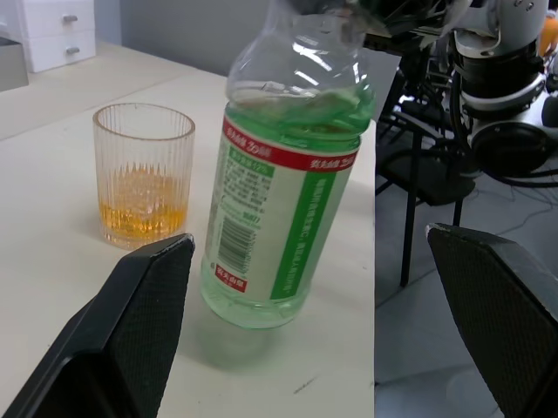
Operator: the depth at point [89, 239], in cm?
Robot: 26.9 cm
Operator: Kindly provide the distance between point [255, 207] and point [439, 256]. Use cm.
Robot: 8.5 cm
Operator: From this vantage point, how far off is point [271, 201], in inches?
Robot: 6.1 in
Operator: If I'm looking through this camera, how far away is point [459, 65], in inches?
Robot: 11.5 in
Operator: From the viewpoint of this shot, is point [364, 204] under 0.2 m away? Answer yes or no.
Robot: no
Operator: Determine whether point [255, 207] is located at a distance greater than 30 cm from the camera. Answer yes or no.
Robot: no
